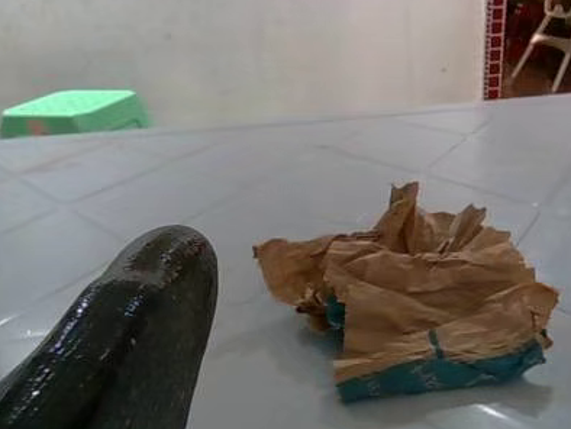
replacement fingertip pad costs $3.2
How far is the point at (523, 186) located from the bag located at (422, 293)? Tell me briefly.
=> roughly 207 millimeters
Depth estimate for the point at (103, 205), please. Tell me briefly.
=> Roughly 506 millimeters.
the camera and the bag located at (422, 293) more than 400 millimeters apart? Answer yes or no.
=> No.
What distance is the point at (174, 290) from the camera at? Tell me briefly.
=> I'd estimate 83 millimeters.
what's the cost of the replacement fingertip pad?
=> It costs $3.2.
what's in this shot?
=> A crumpled brown paper piece with a teal band sits on a pale surface, with a shiny black finger-like shape at lower left and a light green stool-like item behind.
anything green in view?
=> Yes, there's something light green at the upper left.
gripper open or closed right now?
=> Can't tell, since at most one finger is in view.
